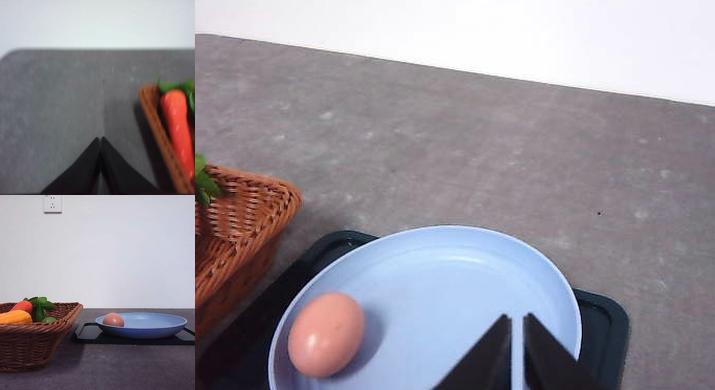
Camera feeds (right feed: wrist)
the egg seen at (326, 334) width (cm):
4.3
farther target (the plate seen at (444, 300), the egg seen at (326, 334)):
plate
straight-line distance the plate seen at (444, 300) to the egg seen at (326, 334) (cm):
9.3
